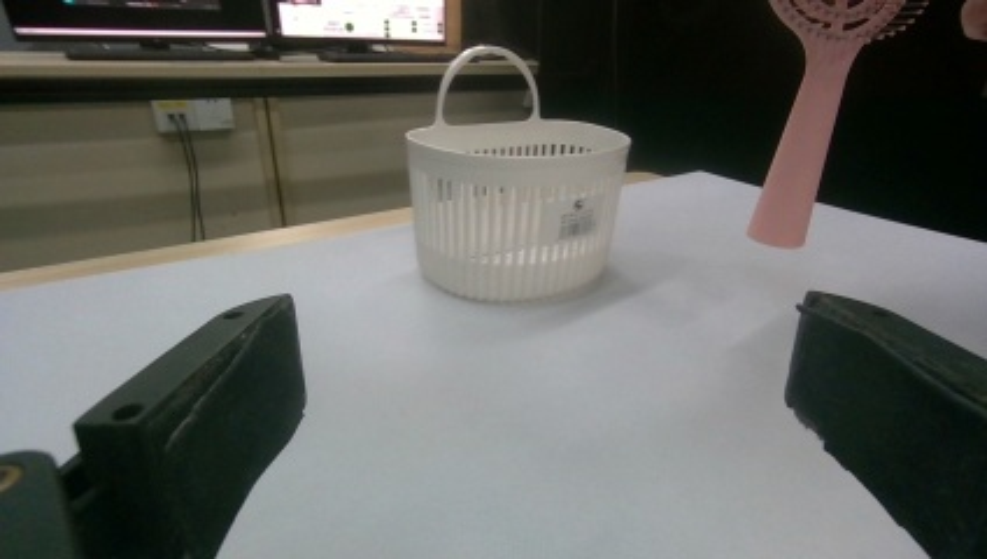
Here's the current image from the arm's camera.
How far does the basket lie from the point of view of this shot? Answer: 29.6 centimeters
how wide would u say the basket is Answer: 14.2 centimeters
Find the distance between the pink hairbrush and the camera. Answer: 23.7 centimeters
